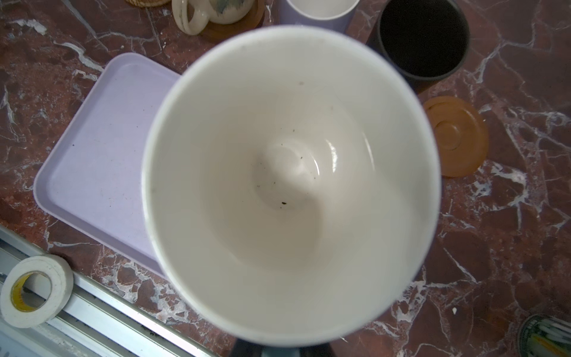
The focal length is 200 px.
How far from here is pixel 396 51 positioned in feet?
0.83

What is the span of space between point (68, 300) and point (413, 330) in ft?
1.42

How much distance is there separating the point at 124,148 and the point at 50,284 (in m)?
0.17

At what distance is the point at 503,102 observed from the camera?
299 millimetres

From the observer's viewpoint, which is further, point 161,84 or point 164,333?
point 161,84

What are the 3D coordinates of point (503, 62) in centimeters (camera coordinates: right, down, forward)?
(34.6, -16.8, 30.8)

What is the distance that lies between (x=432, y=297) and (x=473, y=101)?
0.27 m

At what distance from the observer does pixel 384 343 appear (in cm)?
25.3

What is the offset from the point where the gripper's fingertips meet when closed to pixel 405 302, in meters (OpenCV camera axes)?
(0.165, 0.097, 0.165)

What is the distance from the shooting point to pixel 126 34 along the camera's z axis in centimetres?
29.4

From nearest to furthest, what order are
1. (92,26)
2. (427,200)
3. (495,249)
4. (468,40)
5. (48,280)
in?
1. (427,200)
2. (468,40)
3. (48,280)
4. (495,249)
5. (92,26)

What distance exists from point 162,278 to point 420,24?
40.9 centimetres

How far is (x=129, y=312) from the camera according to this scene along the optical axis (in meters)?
0.25

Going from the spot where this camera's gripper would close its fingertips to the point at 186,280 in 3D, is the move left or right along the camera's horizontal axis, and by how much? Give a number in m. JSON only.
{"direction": "left", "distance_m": 0.028}

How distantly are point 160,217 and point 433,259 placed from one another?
1.086ft

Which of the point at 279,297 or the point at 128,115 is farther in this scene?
the point at 128,115

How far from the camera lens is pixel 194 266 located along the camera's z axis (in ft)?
0.21

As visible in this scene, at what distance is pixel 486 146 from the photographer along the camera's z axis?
278 millimetres

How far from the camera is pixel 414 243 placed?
0.192 ft

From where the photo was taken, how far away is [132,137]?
0.27m

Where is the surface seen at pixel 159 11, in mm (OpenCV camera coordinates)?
(-178, -236, 300)

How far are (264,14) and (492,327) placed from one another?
50.9 centimetres

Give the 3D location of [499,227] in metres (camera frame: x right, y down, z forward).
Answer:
(0.304, 0.061, 0.276)

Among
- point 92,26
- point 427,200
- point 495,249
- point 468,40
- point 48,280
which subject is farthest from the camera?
point 92,26

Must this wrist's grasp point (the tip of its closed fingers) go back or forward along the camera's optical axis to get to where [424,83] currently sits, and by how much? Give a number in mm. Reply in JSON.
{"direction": "forward", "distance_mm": 92}

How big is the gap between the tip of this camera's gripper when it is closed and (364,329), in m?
0.23

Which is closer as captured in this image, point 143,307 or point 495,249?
point 143,307
